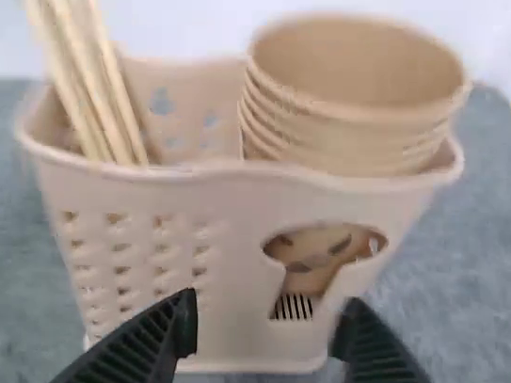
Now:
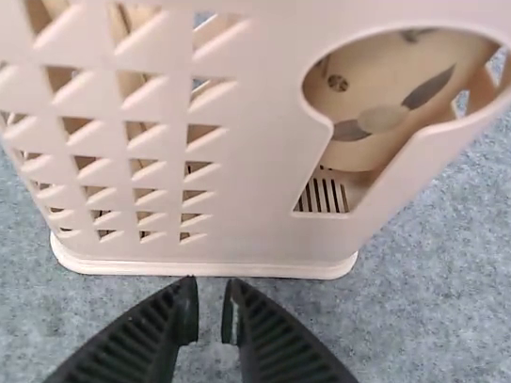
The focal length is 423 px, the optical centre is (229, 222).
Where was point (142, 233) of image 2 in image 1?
hidden
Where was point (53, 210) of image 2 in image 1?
[94, 327]
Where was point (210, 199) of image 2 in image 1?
[208, 316]
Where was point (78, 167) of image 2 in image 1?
[118, 299]
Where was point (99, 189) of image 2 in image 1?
[129, 312]
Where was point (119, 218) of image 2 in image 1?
hidden
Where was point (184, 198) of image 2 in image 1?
hidden
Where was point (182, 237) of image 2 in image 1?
hidden
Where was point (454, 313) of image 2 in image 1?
out of view
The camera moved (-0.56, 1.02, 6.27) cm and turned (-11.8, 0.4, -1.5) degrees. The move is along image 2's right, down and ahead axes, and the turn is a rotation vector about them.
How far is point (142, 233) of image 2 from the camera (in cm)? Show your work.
Same point in image 1: hidden, so can't triangulate
Estimated depth ≈ 16.7 cm
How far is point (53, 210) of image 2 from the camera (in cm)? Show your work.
Same point in image 1: (94, 327)
Lens distortion: small
With the camera's turn undone = (94, 327) rotated by (11.8, -0.4, 1.5) degrees = (93, 234)
Shift in x = 93 - 53 = 40 px
Pixels from centre = 93 - 229 = -136 px
Depth = (focal length · move right - pixels from centre · move ahead) / shift = (423 · (-0.56) - (-136) · 6.27) / 40 = (-236.88 - (-852.72)) / 40 = 615.84 / 40 = 15.4 cm
